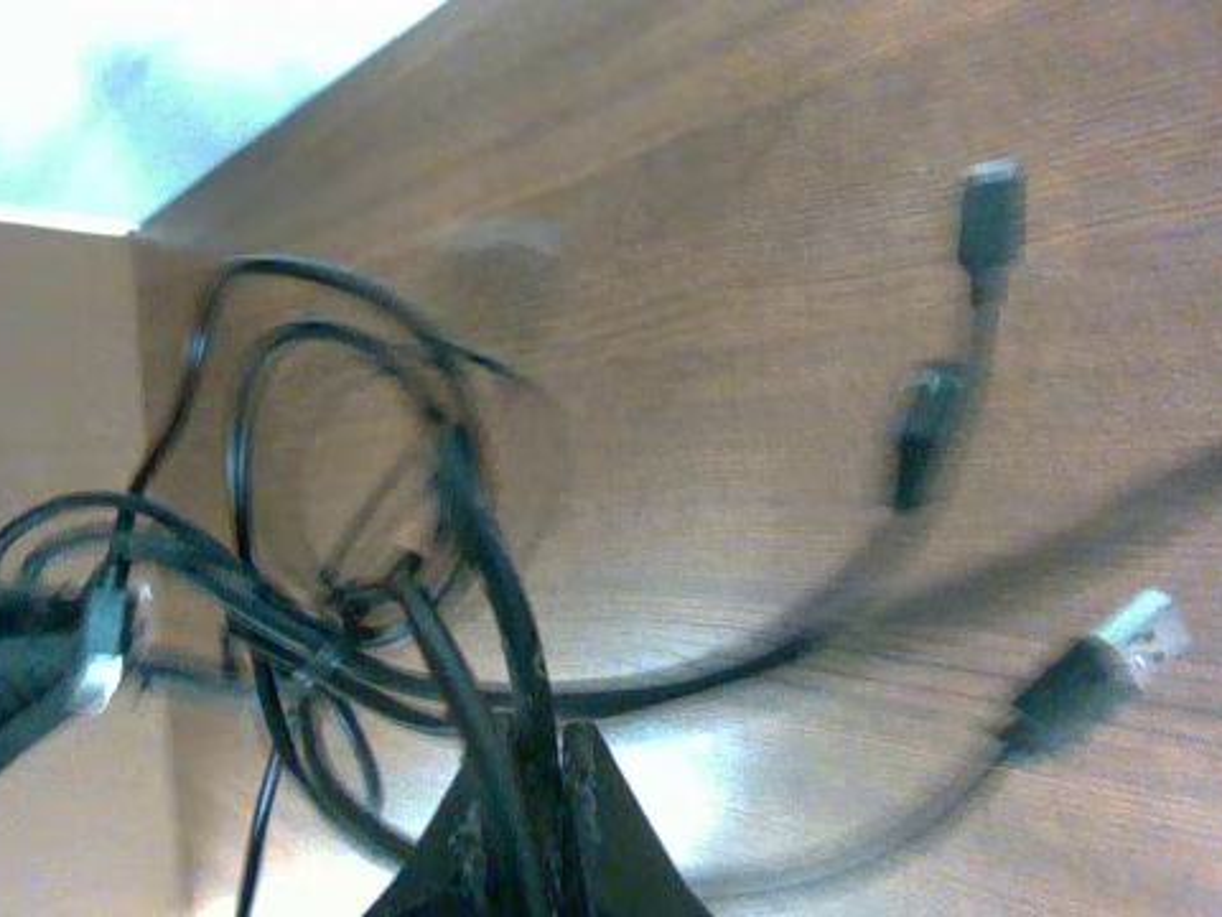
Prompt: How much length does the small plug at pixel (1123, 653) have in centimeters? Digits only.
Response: 8.2

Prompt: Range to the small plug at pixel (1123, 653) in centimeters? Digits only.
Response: 28.8

